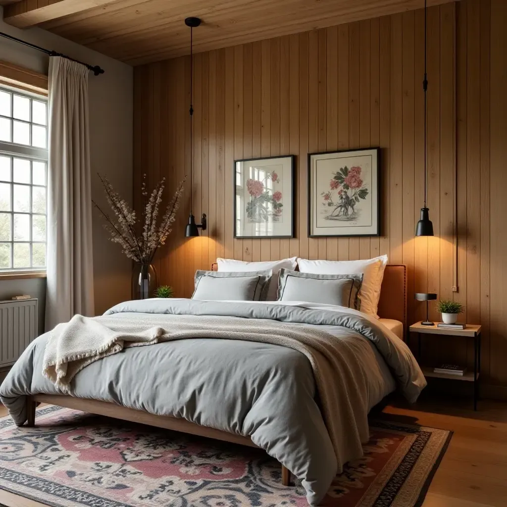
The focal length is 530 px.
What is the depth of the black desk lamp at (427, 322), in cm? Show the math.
Edge pixels: (426, 292), (426, 325)
True span: about 23.9 cm
Apparent span = 325 - 292 = 33 px
Depth = focal length * true span / apparent span = 530 * 23.9 / 33 = 383.8 cm
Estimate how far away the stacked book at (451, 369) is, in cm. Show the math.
Edge pixels: (434, 368), (465, 371)
True span: about 22.4 cm
Apparent span = sqrt((465 - 434)^2 + (371 - 368)^2) = 31 px
Depth = focal length * true span / apparent span = 530 * 22.4 / 31 = 383.0 cm
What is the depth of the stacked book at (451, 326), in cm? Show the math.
Edge pixels: (437, 324), (465, 326)
True span: about 20.0 cm
Apparent span = sqrt((465 - 437)^2 + (326 - 324)^2) = 28 px
Depth = focal length * true span / apparent span = 530 * 20.0 / 28 = 378.6 cm
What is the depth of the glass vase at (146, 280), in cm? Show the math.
Edge pixels: (144, 263), (144, 299)
True span: about 32.9 cm
Apparent span = 299 - 263 = 36 px
Depth = focal length * true span / apparent span = 530 * 32.9 / 36 = 484.4 cm
